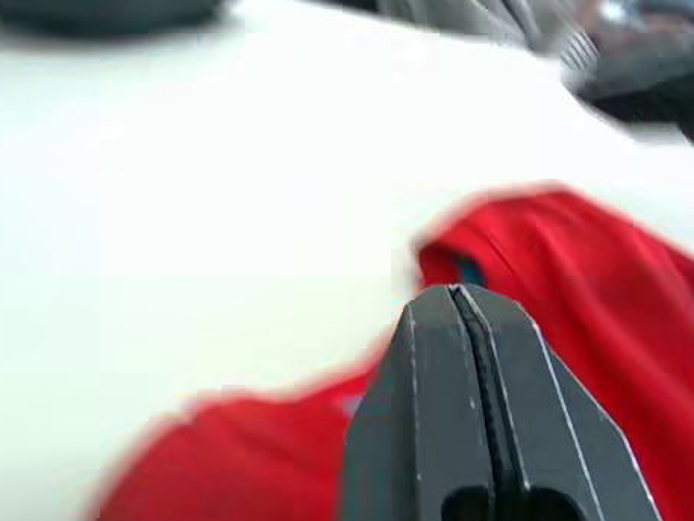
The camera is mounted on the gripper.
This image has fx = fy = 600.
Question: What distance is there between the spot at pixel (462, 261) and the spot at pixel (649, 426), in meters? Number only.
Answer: 0.091

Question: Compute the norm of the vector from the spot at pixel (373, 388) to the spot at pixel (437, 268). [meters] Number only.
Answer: 0.168

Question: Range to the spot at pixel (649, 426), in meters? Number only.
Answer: 0.165

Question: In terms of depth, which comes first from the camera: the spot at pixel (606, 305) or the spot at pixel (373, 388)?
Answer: spot at pixel (373, 388)

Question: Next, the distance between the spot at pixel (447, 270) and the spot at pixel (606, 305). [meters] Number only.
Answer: 0.060

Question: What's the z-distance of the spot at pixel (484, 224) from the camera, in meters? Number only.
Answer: 0.241

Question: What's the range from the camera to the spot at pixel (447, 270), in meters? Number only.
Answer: 0.232

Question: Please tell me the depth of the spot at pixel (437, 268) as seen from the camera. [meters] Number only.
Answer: 0.234

